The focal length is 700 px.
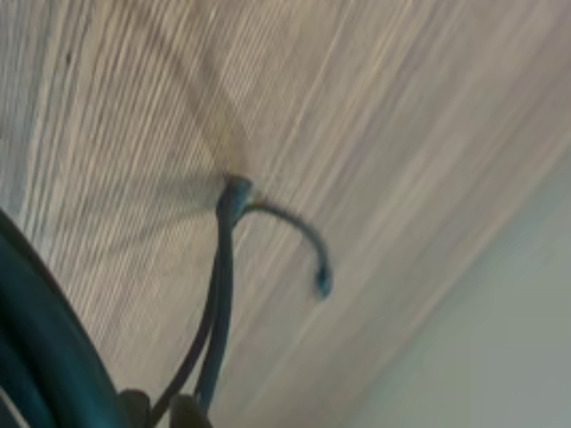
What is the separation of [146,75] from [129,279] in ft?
0.34

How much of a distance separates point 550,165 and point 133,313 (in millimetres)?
317

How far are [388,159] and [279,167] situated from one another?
0.07m

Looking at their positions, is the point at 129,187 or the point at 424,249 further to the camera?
the point at 424,249

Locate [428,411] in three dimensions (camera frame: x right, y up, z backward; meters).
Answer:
(0.118, -0.168, -0.628)

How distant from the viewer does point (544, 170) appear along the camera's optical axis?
19.31 inches

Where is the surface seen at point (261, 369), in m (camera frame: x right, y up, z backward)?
(-0.017, -0.098, -0.447)

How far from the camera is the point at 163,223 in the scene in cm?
26.0

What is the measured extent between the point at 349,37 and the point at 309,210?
0.10 m

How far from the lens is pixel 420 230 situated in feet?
1.42

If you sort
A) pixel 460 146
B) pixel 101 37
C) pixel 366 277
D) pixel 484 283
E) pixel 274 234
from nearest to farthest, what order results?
pixel 101 37 < pixel 274 234 < pixel 460 146 < pixel 366 277 < pixel 484 283

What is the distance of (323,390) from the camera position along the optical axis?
0.57 meters

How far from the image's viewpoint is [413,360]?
2.050 feet

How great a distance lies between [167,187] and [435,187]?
19.5 cm

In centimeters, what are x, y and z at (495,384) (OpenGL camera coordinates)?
(15.8, -13.1, -57.7)

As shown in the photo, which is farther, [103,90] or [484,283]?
[484,283]

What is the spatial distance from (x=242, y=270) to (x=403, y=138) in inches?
3.76

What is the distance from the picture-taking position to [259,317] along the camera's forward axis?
38.5cm

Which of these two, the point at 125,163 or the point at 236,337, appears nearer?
the point at 125,163

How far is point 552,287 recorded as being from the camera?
0.53 meters

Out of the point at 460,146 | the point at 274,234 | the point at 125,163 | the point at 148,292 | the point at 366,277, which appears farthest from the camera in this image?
the point at 366,277

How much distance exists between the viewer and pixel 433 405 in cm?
62.3

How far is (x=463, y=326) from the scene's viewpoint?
1.921 feet
